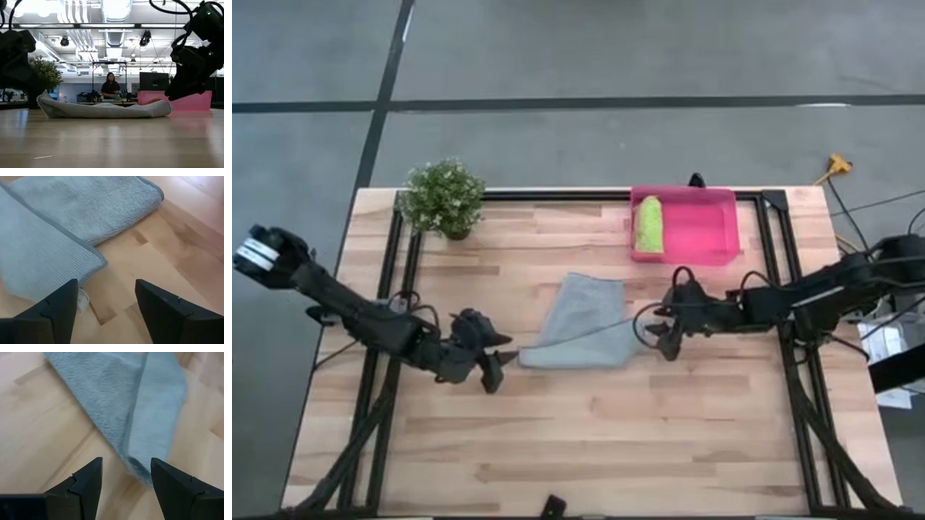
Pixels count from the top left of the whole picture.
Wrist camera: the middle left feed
> Pixel (x=72, y=231) or pixel (x=218, y=288): which one is farther away from the camera?
pixel (x=72, y=231)
> Would the small white tag seen at (x=82, y=301) be farther from the viewpoint than pixel (x=202, y=313)? Yes or no?
yes
> Estimate, in the real 3D scene, the distance from pixel (x=202, y=313) to the small white tag seen at (x=82, y=301). Use metres. Just the number.
0.10
> From this vantage point, how far off is pixel (x=102, y=242)? Use metres. Just the number.
0.17
> From this vantage point, how far off is pixel (x=7, y=314)? Use metres. Just the number.
0.15
> Range to pixel (x=86, y=233)? Use metres. Just the number.
0.17
> How far off is pixel (x=72, y=231) from pixel (x=102, y=242)? Use metres. Just the number.
0.04
> please estimate depth for pixel (x=109, y=239)
Use metres. Just the number.
0.18
